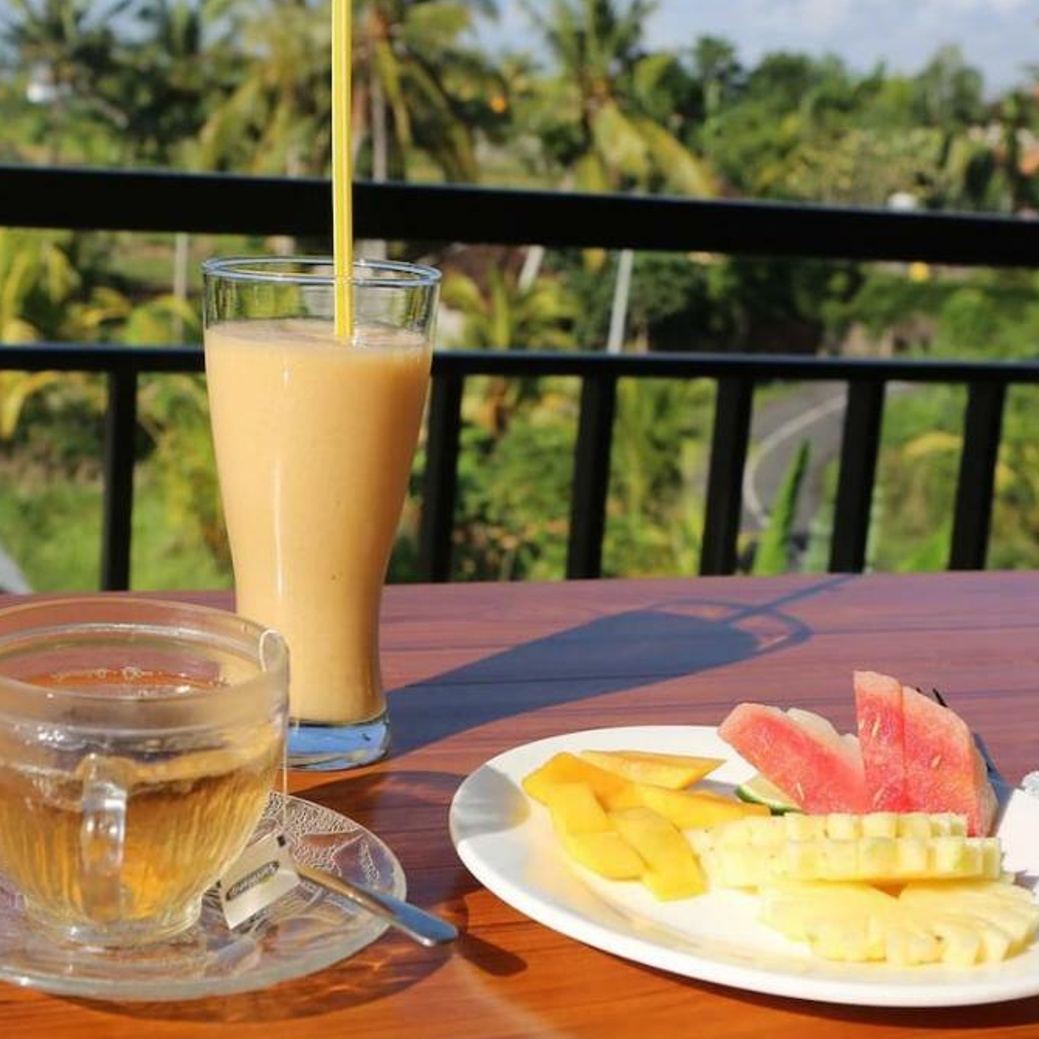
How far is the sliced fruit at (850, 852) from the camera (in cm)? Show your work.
Opposite edges: (700, 856), (999, 844)
Real size across the line of sight ≈ 11.2 cm
Size in pixels = √((999 − 700)² + (856 − 844)²) = 299 px
Focal length ≈ 1720 px
Distance = focal length × real size ÷ size in pixels = 1720 × 11.2 ÷ 299 = 64.4 cm
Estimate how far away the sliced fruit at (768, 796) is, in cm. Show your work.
Opposite edges: (747, 779), (795, 812)
Real size across the line of sight ≈ 2.6 cm
Size in pixels = √((795 − 747)² + (812 − 779)²) = 58 px
Distance = focal length × real size ÷ size in pixels = 1720 × 2.6 ÷ 58 = 77.1 cm
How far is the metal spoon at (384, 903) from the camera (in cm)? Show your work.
Opposite edges: (297, 865), (454, 942)
Real size across the line of sight ≈ 6.4 cm
Size in pixels = √((454 − 297)² + (942 − 865)²) = 175 px
Distance = focal length × real size ÷ size in pixels = 1720 × 6.4 ÷ 175 = 62.9 cm
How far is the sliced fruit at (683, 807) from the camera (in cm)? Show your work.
Opposite edges: (616, 800), (769, 814)
Real size across the line of sight ≈ 6.5 cm
Size in pixels = √((769 − 616)² + (814 − 800)²) = 154 px
Distance = focal length × real size ÷ size in pixels = 1720 × 6.5 ÷ 154 = 72.6 cm
